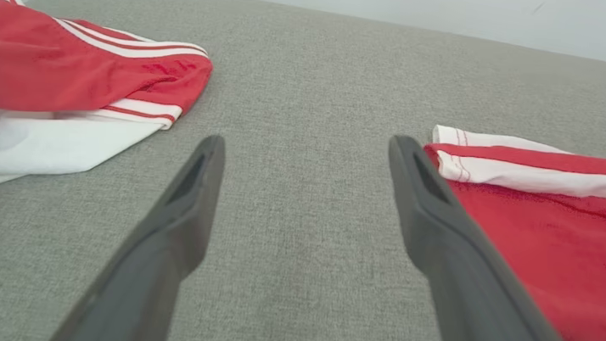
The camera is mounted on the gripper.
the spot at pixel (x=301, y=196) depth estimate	229 millimetres.
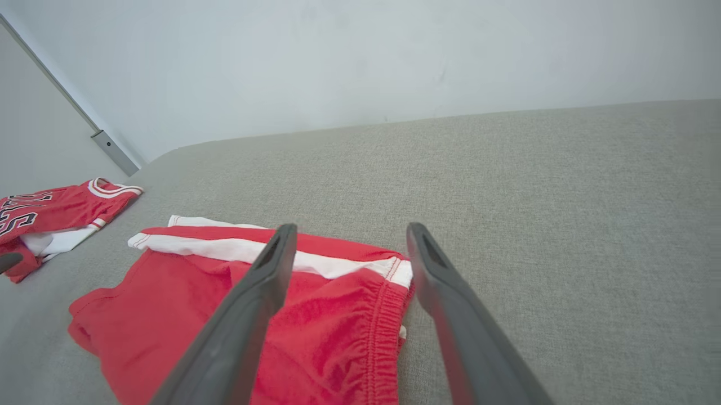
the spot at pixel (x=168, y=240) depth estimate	267 millimetres.
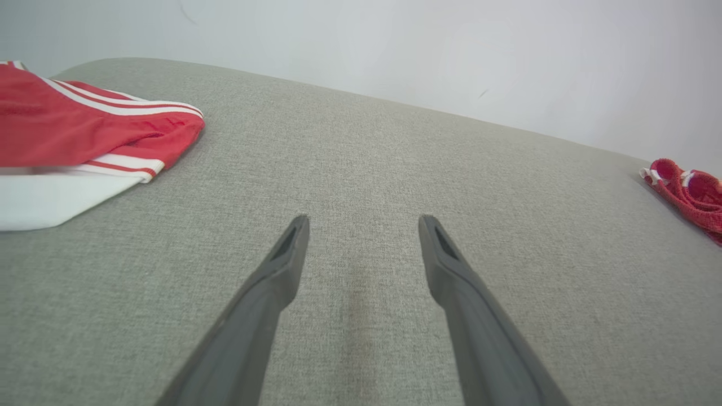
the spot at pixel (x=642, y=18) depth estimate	490 millimetres.
